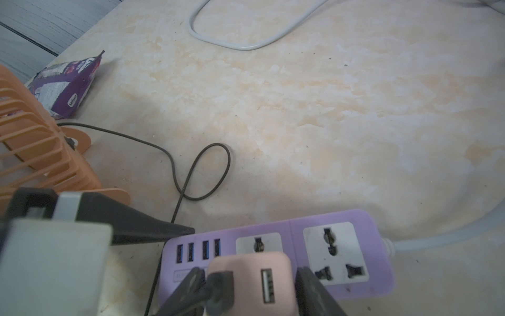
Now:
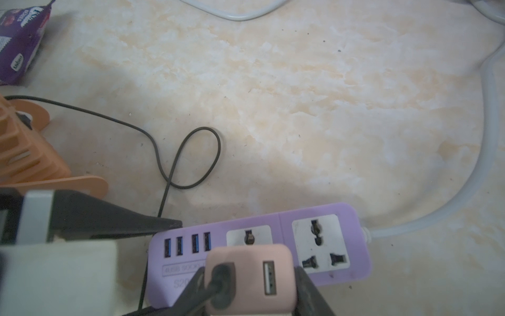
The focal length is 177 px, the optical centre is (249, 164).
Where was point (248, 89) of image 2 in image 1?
[257, 107]
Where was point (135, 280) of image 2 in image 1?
[146, 289]
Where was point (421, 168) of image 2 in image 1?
[447, 175]
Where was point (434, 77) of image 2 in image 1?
[452, 80]
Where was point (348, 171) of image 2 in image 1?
[361, 180]
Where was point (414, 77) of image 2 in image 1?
[428, 82]
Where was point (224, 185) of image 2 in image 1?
[233, 197]
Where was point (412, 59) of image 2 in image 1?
[425, 65]
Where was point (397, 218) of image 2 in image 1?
[422, 230]
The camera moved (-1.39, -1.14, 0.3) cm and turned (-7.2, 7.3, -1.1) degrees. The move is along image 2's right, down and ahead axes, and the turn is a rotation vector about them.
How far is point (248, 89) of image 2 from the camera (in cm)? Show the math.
In image 1: (257, 107)
Lens distortion: small
Corrected for the turn = (257, 107) rotated by (7.2, -7.3, 1.1) degrees = (236, 81)
Parallax in x = 236 - 248 = -12 px
Pixels from centre = 236 - 249 = -13 px
Depth = (focal length * move right - pixels from centre * move ahead) / parallax = (177 * (-1.39) - (-13) * 0.3) / (-12) = (-246.03 - (-3.9)) / (-12) = -242.13 / (-12) = 20.2 cm
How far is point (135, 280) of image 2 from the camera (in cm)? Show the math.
In image 1: (146, 289)
Lens distortion: small, but non-square pixels can throw off triangulation
Estimated depth: about 15.0 cm
